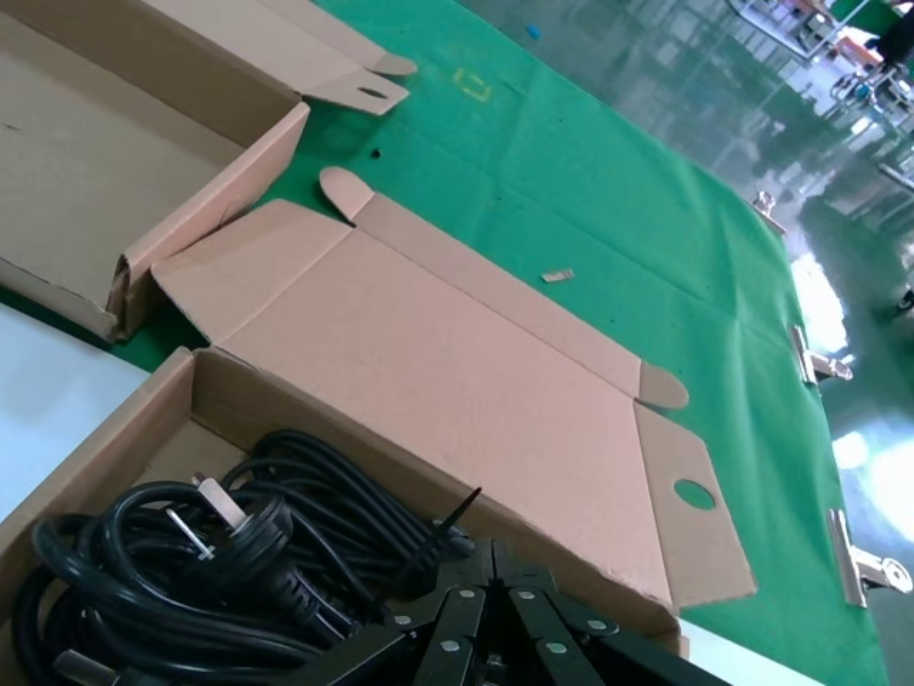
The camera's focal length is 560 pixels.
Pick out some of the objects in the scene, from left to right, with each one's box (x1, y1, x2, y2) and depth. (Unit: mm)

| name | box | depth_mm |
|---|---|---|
| open cardboard box | [0, 0, 414, 340] | 338 |
| open cardboard box | [0, 169, 755, 636] | 296 |
| black power cable | [13, 430, 478, 686] | 174 |
| green tablecloth | [268, 0, 887, 686] | 521 |
| metal clamp | [790, 326, 853, 384] | 568 |
| metal clamp | [828, 509, 914, 607] | 425 |

